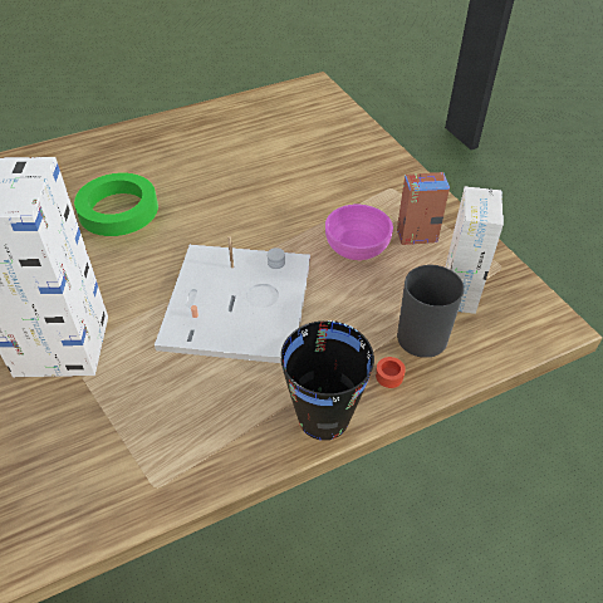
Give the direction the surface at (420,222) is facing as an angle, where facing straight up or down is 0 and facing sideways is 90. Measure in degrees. 90
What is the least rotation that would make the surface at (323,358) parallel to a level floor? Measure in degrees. 81
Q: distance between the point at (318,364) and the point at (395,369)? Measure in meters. 0.103
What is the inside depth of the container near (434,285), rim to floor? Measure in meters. 0.082
